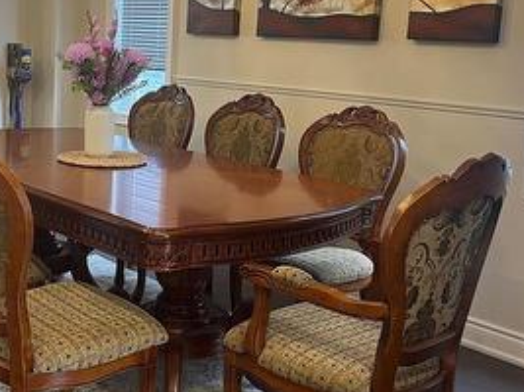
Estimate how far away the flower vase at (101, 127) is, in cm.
297.5
